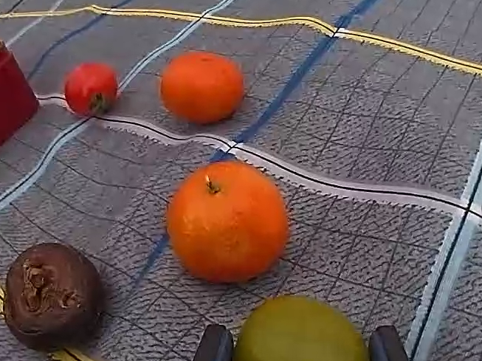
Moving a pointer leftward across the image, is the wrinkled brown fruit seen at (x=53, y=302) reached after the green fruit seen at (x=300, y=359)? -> yes
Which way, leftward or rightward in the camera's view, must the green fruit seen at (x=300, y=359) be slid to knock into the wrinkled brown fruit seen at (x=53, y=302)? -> leftward
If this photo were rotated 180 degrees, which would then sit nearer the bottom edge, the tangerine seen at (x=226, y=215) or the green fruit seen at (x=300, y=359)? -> the tangerine
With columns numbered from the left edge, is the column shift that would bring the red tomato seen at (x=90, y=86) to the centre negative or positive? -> positive
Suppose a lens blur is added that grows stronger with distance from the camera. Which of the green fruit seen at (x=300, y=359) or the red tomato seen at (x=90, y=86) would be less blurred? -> the green fruit
